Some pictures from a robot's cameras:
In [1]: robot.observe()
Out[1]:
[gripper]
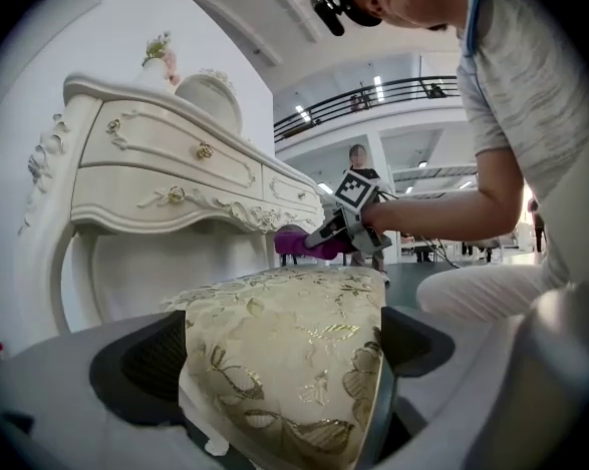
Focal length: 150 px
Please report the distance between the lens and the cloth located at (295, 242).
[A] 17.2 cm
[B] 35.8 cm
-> [B] 35.8 cm
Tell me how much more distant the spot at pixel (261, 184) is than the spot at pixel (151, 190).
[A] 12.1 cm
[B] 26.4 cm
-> [B] 26.4 cm
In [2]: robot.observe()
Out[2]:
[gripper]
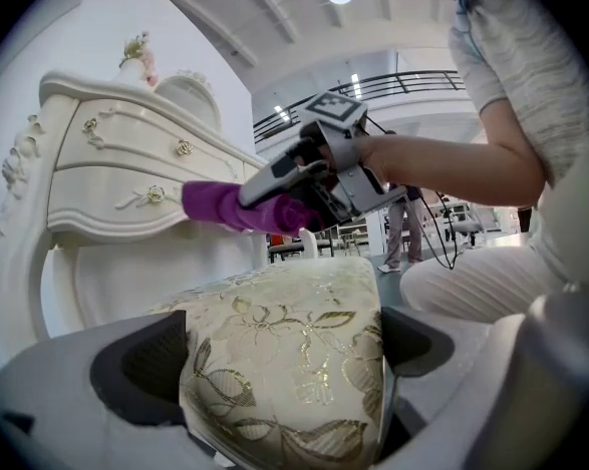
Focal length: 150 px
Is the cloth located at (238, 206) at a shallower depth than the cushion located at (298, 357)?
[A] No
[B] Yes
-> [A] No
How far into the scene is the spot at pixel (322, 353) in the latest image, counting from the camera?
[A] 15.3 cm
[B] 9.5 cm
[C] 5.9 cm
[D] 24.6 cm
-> [C] 5.9 cm
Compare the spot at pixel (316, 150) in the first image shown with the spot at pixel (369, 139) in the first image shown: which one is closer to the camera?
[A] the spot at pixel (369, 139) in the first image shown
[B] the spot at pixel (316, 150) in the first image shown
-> [A] the spot at pixel (369, 139) in the first image shown
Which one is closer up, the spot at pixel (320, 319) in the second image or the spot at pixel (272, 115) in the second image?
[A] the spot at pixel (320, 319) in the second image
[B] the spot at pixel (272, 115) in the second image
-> [A] the spot at pixel (320, 319) in the second image
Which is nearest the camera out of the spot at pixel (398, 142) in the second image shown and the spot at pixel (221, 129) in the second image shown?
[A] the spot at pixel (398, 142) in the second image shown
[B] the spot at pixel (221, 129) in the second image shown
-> [A] the spot at pixel (398, 142) in the second image shown
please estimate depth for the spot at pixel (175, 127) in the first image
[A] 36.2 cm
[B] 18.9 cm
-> [B] 18.9 cm
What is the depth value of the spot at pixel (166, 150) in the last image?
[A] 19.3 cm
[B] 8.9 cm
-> [A] 19.3 cm
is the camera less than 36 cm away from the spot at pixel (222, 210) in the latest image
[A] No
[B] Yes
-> [B] Yes
